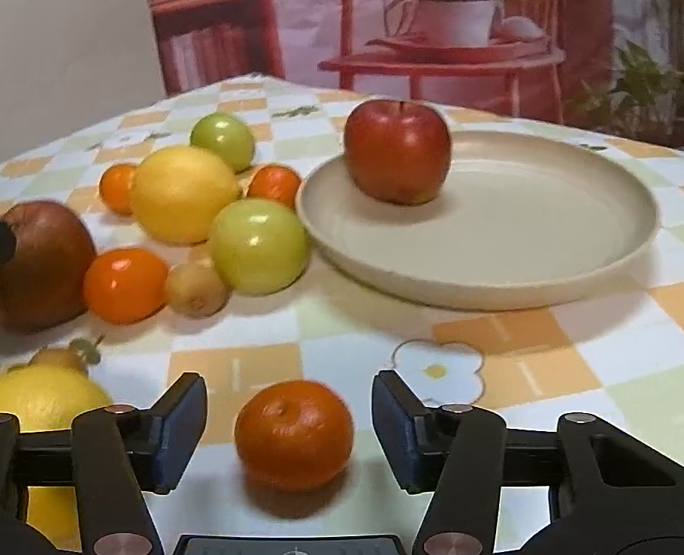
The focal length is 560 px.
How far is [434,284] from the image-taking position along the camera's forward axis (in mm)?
222

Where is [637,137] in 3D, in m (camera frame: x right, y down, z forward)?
(0.625, -0.284, 1.037)

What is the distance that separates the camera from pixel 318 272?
28.1 centimetres

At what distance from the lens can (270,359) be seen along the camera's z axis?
228mm

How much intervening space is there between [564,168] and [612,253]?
3.72 inches

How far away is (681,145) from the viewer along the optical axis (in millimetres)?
1047

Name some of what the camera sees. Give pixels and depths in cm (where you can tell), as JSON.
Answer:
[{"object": "red apple", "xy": [396, 152], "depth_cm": 30.1}, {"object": "tangerine", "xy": [295, 433], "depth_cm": 15.8}, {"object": "beige plate", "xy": [541, 268]}, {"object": "yellow fruit", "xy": [37, 403], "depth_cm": 13.8}]

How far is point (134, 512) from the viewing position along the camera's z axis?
6.3cm

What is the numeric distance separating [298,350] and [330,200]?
0.383 feet

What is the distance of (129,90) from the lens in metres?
1.181

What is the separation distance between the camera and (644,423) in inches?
6.97

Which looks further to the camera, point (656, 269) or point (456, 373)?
point (656, 269)

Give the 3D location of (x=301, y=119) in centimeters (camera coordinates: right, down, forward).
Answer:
(-3.8, -15.1, 52.1)

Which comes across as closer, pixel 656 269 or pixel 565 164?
pixel 656 269

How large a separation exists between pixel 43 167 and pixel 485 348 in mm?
438

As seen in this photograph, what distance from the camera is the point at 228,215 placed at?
259 mm

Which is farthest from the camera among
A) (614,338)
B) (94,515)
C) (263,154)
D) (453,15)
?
(453,15)

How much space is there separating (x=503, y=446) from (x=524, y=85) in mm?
1010
